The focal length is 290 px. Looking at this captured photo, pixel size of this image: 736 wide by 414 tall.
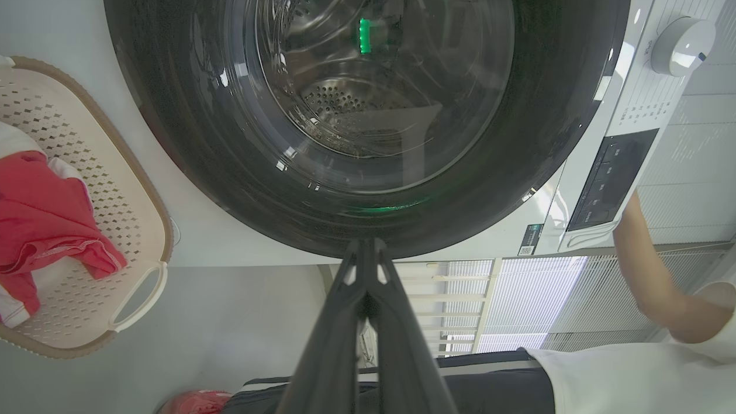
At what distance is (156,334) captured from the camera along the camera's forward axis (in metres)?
0.599

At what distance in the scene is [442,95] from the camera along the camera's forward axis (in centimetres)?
35.9

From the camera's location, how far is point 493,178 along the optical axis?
35.2 centimetres

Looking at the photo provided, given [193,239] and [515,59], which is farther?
[193,239]

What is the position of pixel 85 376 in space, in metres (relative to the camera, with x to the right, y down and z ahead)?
(-0.477, 0.286, 0.434)

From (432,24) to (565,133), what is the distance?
0.605 feet

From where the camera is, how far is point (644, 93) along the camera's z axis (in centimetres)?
40.2

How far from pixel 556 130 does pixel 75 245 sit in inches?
23.08

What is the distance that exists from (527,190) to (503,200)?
28 millimetres

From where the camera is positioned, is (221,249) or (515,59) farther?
(221,249)

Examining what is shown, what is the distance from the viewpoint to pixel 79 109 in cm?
32.0

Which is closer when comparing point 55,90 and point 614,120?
point 55,90

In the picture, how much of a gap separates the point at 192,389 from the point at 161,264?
19.64 inches

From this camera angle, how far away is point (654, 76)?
391mm

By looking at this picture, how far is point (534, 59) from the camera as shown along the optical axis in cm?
28.4

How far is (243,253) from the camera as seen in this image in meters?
0.444

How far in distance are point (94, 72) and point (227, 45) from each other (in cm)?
18.8

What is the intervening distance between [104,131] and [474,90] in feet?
1.510

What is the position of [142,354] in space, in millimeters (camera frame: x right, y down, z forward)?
(-470, 307, 557)

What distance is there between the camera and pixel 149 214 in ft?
1.343

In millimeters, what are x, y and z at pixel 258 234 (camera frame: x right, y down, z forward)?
(-168, 42, 431)
